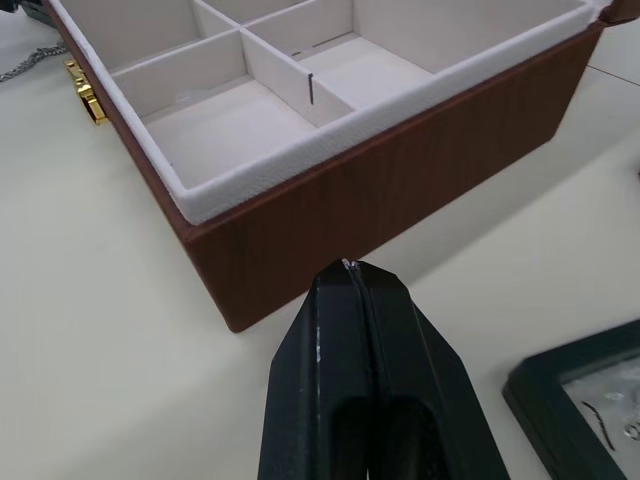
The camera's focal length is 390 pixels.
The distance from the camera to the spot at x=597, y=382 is 0.10 m.
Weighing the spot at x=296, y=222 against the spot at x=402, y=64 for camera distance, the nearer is the spot at x=296, y=222.
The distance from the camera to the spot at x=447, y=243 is 0.15 m.
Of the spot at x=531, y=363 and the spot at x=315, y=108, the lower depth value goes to the spot at x=531, y=363.
